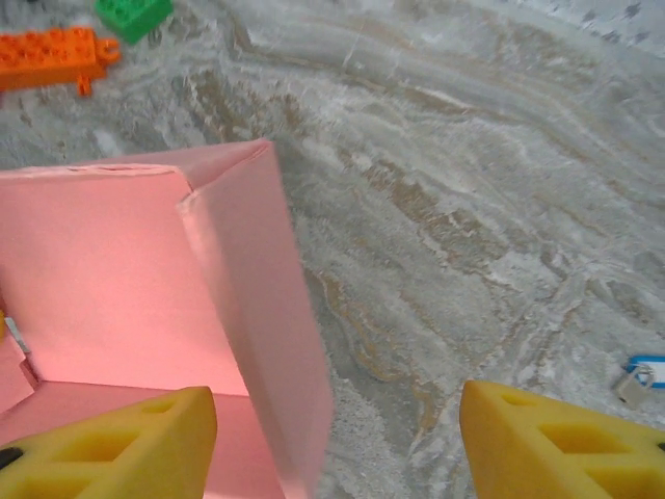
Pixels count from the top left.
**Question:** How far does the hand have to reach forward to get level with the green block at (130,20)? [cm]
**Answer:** 28.2 cm

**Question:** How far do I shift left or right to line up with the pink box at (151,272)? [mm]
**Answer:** left: 67 mm

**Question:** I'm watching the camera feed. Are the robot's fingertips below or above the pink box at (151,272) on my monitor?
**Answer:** below

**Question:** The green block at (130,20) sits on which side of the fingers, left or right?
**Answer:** left

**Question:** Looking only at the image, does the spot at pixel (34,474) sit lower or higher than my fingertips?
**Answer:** lower

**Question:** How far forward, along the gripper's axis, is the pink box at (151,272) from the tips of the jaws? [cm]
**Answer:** 6.1 cm

